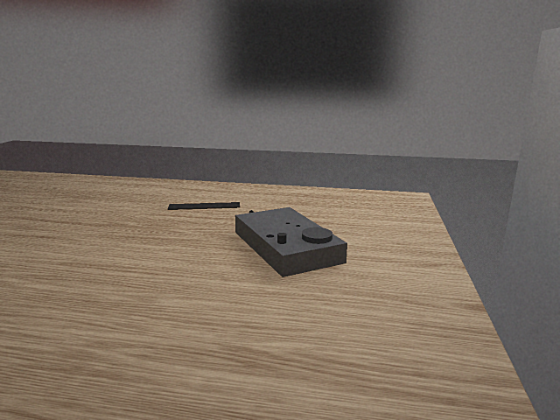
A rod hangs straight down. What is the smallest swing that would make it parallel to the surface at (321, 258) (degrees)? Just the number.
0
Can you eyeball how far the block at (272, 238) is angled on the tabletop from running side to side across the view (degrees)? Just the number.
64
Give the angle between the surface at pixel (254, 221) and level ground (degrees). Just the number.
0
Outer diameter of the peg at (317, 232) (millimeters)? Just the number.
52
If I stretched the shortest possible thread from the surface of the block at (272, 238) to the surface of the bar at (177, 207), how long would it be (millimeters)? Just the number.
143
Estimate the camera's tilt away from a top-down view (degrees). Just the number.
71
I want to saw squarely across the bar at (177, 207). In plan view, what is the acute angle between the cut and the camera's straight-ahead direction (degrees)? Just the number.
6
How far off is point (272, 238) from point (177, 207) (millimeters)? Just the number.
348
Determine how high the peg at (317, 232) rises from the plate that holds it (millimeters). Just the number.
10
